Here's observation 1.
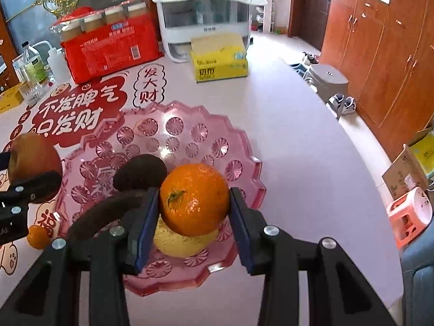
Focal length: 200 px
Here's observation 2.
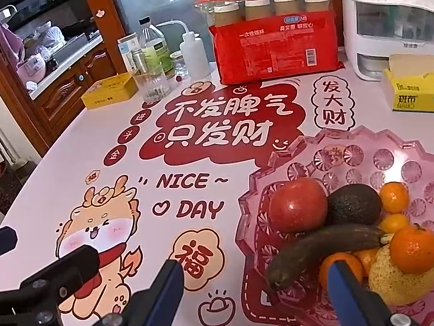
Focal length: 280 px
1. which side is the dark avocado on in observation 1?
Left.
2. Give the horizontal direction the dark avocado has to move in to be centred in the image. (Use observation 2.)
Left.
